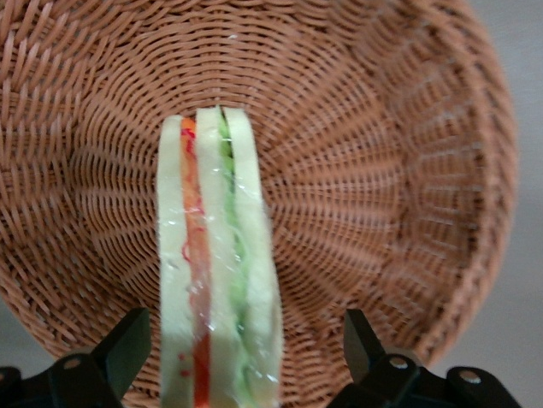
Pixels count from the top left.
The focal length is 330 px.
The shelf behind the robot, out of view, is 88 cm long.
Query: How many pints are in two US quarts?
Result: Four pints
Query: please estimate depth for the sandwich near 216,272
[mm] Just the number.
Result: 137
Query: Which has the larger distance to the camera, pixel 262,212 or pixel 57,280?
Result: pixel 57,280
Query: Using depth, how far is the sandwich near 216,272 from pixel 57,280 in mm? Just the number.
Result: 142
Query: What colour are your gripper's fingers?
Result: Your gripper's fingers are black.
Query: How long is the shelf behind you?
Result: 88 cm
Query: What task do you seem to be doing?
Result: You seem to be picking up a wrapped sandwich from a wicker basket or placing it there.
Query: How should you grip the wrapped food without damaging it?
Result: Gently, without squeezing hard.
